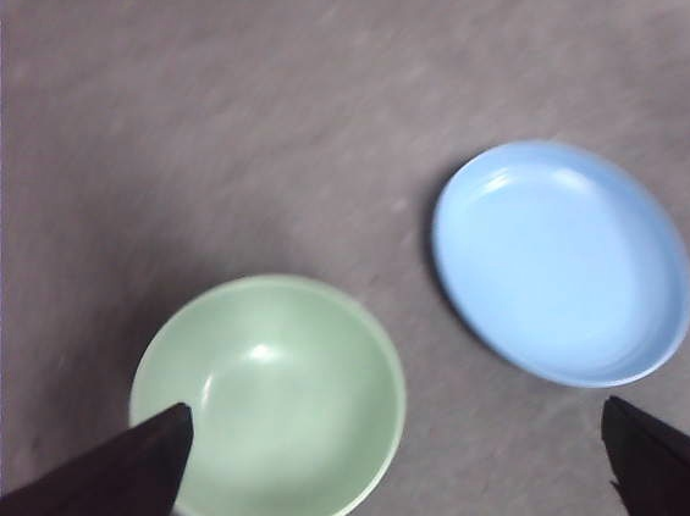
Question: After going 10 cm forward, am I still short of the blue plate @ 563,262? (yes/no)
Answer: yes

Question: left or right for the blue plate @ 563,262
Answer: right

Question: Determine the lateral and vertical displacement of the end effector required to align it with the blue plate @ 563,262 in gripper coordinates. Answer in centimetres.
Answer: 12.6 cm right / 6.5 cm down

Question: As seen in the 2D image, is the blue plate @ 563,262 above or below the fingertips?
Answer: above

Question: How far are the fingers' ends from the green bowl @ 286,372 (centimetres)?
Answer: 24.3 cm

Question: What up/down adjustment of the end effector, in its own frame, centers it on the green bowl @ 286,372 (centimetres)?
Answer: 10.7 cm down

